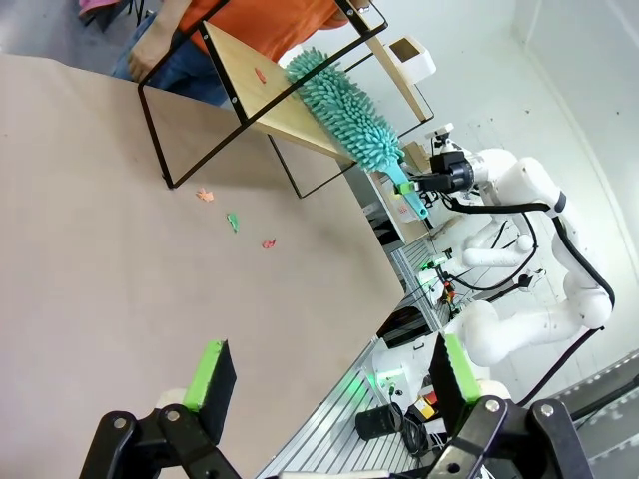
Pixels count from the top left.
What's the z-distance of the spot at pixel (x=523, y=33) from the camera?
280.0 cm
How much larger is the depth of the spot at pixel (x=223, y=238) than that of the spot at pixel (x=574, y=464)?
46.6 cm
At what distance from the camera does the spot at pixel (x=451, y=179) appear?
70.3 cm
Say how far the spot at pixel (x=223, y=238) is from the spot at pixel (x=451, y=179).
46.9 cm
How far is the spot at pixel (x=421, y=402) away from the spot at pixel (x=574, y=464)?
112.0 cm
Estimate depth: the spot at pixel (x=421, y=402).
107.3 cm
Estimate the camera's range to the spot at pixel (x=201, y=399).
10.2 cm
